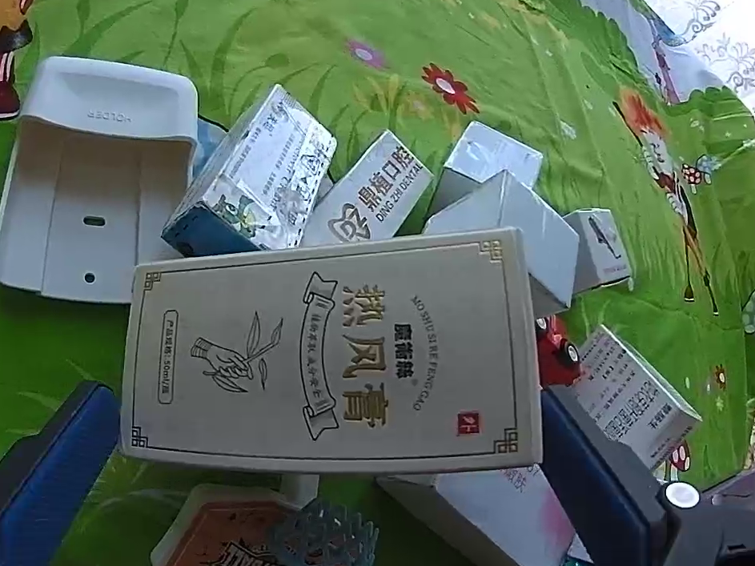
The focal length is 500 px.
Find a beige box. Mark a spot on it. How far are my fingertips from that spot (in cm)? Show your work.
Where the fingertips would meet: pixel (320, 371), depth ≈ 13.1 cm
Beige box: pixel (331, 354), depth ≈ 9.7 cm
Forward = object depth - fingertip depth = 9.7 - 13.1 = -3.4 cm
Right of the fingertips ≈ 0.2 cm
Down from the fingertips ≈ -1.2 cm
Distance = √(forward² + right² + down²) = √((-3.4)² + 0.2² + (-1.2)²) = 3.6 cm
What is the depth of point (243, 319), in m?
0.105
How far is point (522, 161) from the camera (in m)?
0.212
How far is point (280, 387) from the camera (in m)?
0.097
